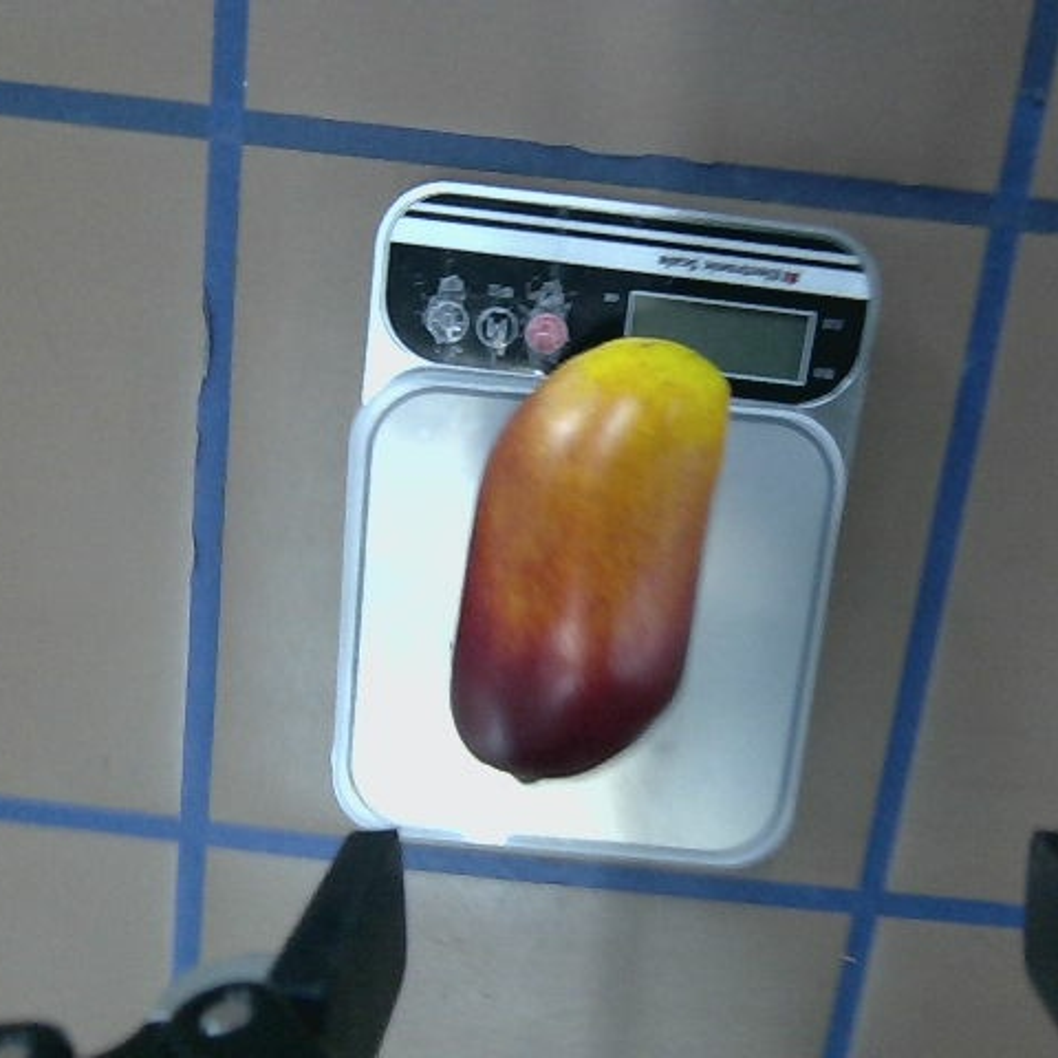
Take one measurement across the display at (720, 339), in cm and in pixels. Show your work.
Real size ≈ 5.5 cm
Edge pixels: (624, 328), (810, 350)
Size in the image = √((810 - 624)² + (350 - 328)²) = 187 px
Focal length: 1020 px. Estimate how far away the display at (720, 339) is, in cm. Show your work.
Depth = focal length × real size / size in the image = 1020 × 5.5 / 187 = 30.0 cm
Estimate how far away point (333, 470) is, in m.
0.323
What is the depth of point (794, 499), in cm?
29.9
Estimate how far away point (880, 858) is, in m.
0.353
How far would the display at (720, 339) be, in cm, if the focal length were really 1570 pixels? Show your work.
Depth = focal length × real size / size in the image = 1570 × 5.5 / 187 = 46.2 cm
